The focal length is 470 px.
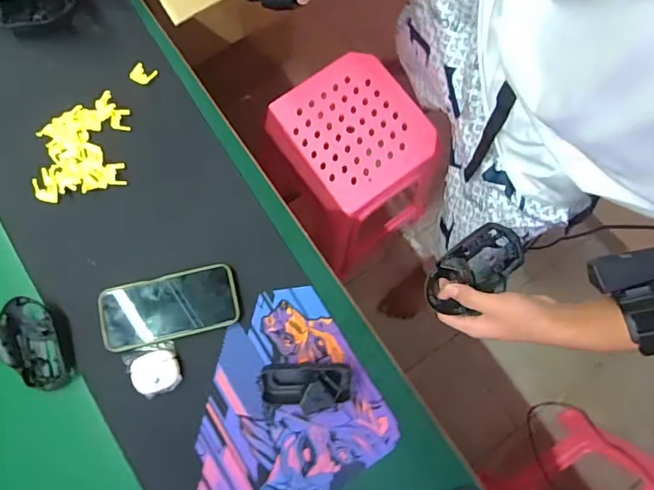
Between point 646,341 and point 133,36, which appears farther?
point 133,36

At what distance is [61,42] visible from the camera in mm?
666

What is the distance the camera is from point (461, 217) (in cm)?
80.1

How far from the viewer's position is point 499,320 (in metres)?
0.49

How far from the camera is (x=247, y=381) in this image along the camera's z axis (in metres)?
0.59

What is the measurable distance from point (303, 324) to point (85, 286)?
33.2 centimetres

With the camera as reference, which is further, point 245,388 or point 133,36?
point 133,36

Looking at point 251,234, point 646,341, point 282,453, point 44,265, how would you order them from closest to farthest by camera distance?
point 646,341 → point 282,453 → point 44,265 → point 251,234

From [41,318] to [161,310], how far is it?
0.497 feet

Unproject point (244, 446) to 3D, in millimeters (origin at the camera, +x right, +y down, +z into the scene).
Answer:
(-100, 245, 570)

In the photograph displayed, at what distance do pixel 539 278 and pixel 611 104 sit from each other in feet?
3.50

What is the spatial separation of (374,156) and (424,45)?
0.23m

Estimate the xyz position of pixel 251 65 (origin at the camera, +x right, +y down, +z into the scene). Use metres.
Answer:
(-0.235, -0.563, 1.470)

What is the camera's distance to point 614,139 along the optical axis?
1.242ft

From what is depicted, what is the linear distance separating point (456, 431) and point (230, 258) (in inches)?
32.39

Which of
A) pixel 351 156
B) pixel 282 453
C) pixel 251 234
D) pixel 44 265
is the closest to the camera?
pixel 282 453

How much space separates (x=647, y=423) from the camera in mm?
1263

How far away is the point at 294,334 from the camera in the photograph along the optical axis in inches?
23.68

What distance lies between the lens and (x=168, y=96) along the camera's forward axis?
0.74 m

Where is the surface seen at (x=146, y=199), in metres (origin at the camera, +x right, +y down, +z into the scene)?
(-0.290, -0.073, 0.754)

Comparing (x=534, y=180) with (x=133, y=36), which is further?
(x=133, y=36)

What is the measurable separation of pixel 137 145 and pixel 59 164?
0.14m

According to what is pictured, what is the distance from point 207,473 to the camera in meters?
0.56
